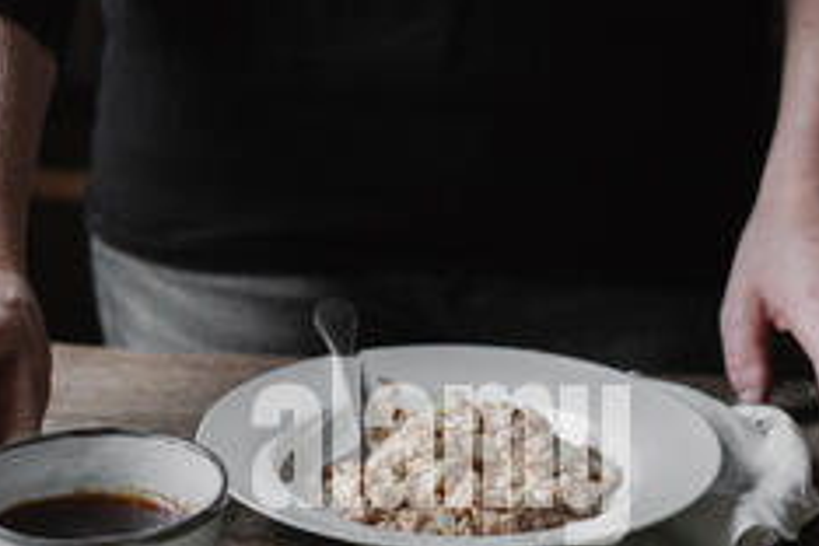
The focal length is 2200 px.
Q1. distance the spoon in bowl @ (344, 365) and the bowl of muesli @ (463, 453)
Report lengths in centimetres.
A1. 15.1cm

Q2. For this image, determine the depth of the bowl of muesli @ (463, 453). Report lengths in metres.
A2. 0.990m

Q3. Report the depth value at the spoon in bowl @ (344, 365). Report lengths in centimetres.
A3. 112.0cm

